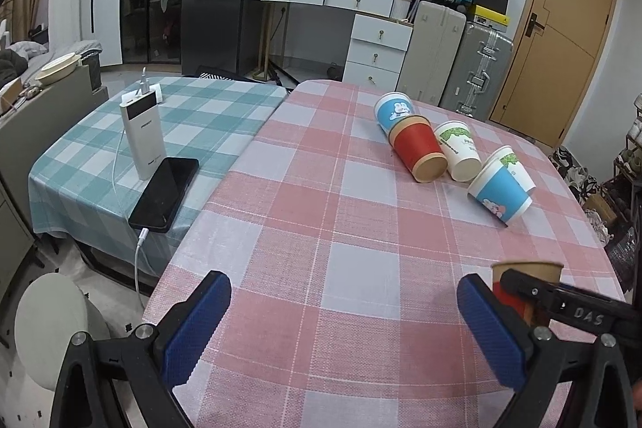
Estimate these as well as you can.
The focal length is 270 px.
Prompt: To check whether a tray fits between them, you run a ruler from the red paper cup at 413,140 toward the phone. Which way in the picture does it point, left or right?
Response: Left.

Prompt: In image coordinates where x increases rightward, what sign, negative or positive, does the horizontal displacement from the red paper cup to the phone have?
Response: Negative.

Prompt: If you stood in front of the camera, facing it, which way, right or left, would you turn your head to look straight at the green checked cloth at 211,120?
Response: Right.

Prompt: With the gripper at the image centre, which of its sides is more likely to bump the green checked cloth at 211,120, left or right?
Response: Left.

